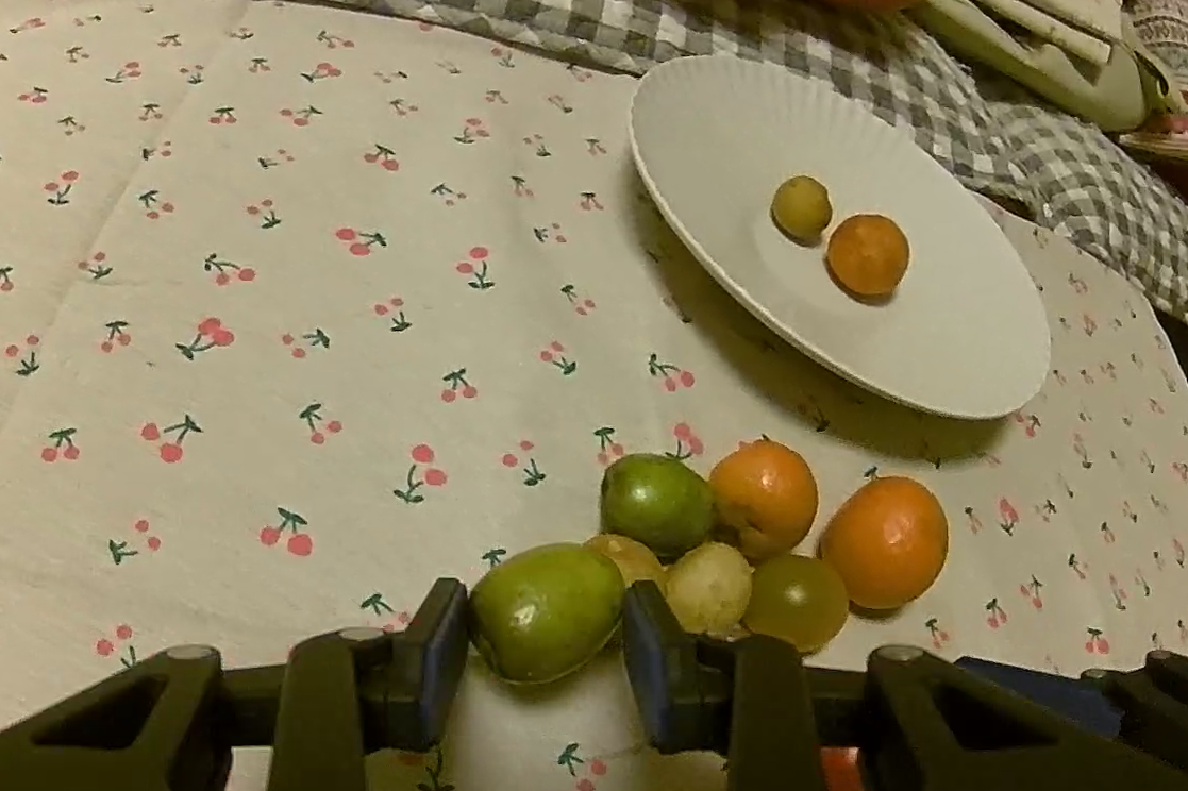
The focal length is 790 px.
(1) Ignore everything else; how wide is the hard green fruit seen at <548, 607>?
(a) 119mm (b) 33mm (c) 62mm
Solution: b
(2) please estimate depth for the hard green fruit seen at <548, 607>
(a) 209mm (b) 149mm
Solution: b
